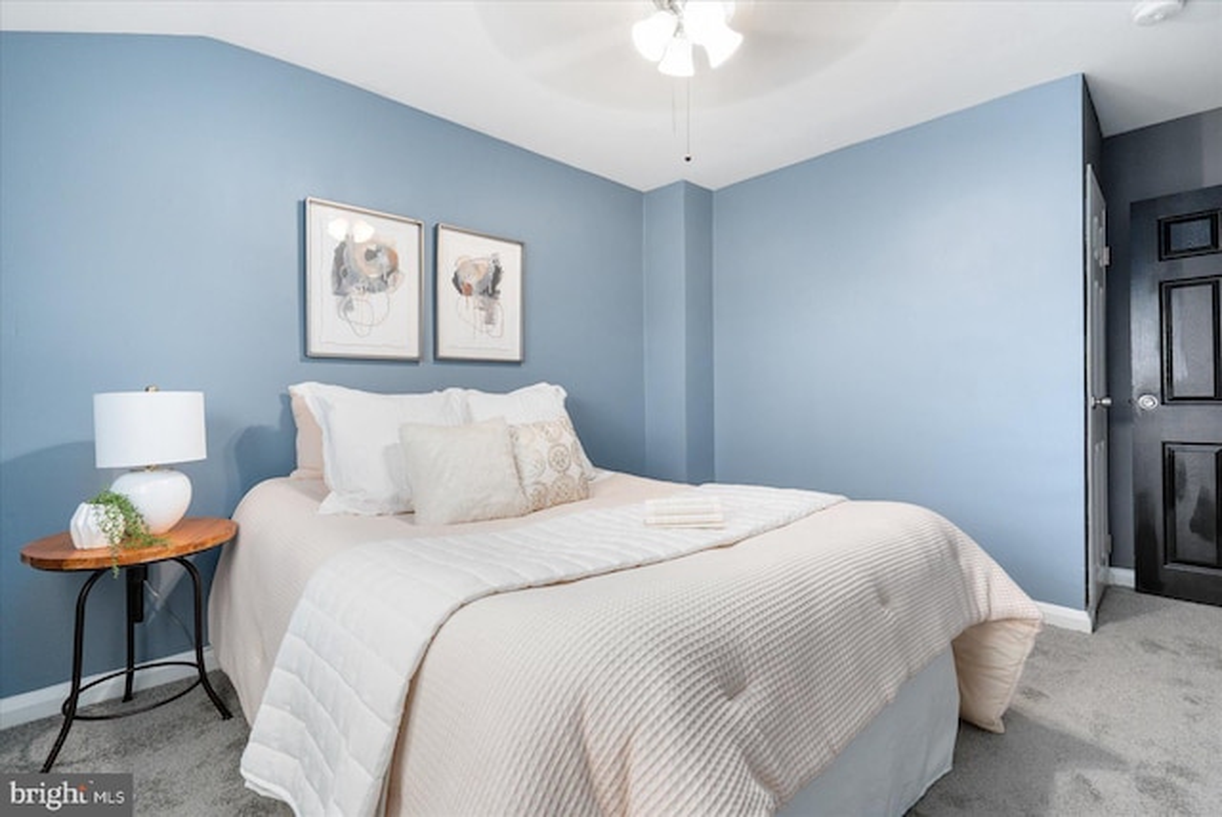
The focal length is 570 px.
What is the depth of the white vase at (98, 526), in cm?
166.6
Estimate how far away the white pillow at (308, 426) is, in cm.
225.6
